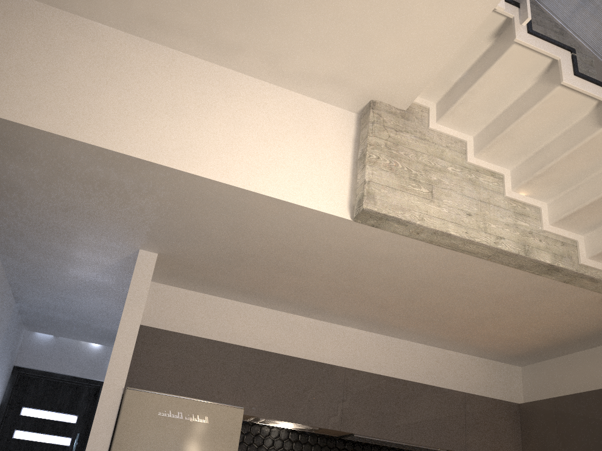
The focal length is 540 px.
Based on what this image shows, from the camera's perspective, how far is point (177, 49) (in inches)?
133

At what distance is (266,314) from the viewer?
4.87 metres

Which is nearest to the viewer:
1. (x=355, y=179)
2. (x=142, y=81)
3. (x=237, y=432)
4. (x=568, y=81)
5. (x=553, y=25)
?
(x=568, y=81)

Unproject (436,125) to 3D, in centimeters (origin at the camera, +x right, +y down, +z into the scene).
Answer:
(90, -67, 363)

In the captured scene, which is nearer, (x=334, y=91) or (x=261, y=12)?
(x=261, y=12)

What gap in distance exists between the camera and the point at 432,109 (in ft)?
12.1

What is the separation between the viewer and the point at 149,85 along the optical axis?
10.5 feet

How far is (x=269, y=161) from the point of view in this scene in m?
3.28

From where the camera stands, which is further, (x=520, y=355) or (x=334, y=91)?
(x=520, y=355)

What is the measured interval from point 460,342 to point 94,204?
354 cm

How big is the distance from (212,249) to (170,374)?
1.01 meters

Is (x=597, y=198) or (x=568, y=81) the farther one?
(x=597, y=198)

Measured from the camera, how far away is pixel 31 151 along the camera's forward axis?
3035 millimetres

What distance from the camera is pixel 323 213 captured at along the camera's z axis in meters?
3.28

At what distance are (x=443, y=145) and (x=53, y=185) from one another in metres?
2.50

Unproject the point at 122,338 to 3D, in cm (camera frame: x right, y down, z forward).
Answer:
(-125, 79, 374)

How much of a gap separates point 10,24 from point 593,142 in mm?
3335

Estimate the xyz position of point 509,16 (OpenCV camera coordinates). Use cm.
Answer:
(113, -114, 299)

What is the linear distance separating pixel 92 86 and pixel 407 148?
6.28ft

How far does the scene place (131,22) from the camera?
3223 millimetres

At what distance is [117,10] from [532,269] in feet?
10.0

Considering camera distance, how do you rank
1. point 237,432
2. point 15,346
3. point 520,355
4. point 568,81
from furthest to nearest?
point 15,346
point 520,355
point 237,432
point 568,81

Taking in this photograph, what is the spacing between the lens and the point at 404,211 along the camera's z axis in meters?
3.25
